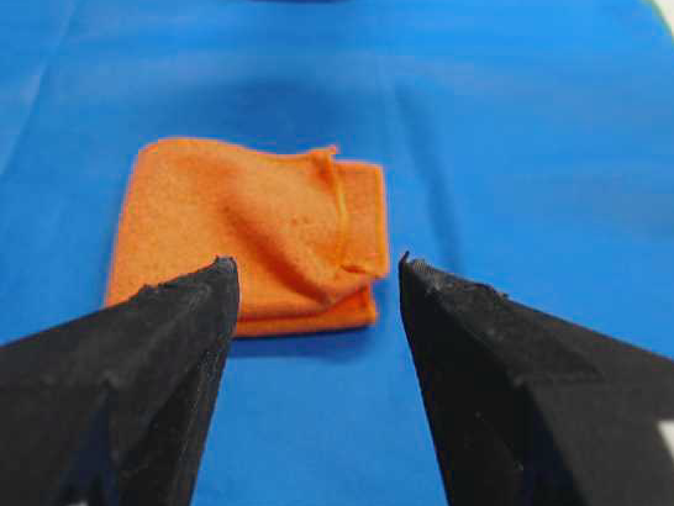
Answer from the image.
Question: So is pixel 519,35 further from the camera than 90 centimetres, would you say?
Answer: no

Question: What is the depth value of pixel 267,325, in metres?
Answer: roughly 0.410 metres

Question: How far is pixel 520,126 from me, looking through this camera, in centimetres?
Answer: roughly 57.2 centimetres

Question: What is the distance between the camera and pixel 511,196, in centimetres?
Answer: roughly 50.9 centimetres

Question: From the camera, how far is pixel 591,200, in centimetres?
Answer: roughly 50.9 centimetres

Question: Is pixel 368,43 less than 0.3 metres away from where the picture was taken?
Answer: no

